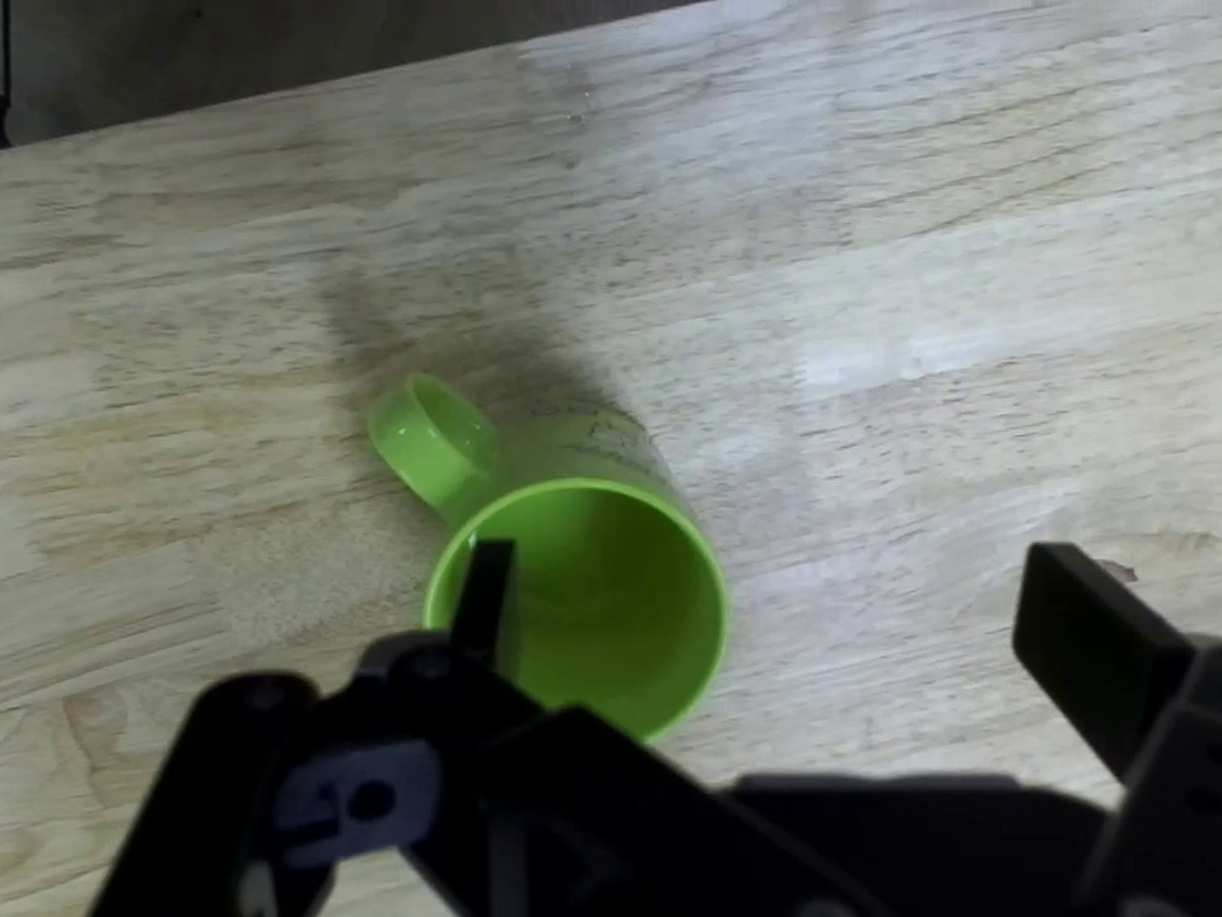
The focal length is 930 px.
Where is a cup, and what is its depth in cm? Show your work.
Location: (551, 485)
Edges: (370, 416), (722, 652)
Apparent span = sqrt((722 - 370)**2 + (652 - 416)**2) = 424 px
Physical span ~ 12.0 cm
Distance from the camera = focal length * physical span / apparent span = 930 * 12.0 / 424 = 26.3 cm
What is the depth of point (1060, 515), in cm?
36.4
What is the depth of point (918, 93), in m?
0.314
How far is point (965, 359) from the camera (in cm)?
34.2
